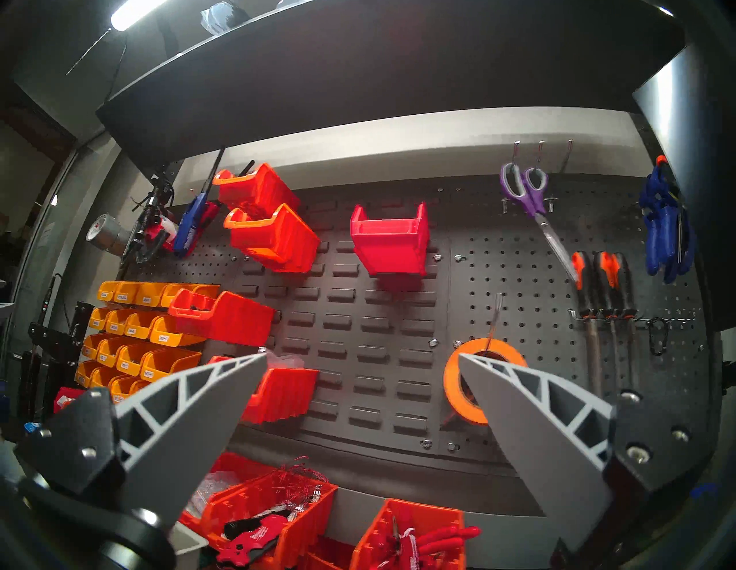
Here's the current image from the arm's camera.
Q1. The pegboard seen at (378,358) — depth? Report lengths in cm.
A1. 46.3cm

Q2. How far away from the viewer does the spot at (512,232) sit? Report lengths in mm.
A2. 474mm

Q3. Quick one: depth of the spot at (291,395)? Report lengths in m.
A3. 0.405m

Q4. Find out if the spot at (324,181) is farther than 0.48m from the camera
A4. yes

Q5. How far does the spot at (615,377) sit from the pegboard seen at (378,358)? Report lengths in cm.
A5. 36.0cm

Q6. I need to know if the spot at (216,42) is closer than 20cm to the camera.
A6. no

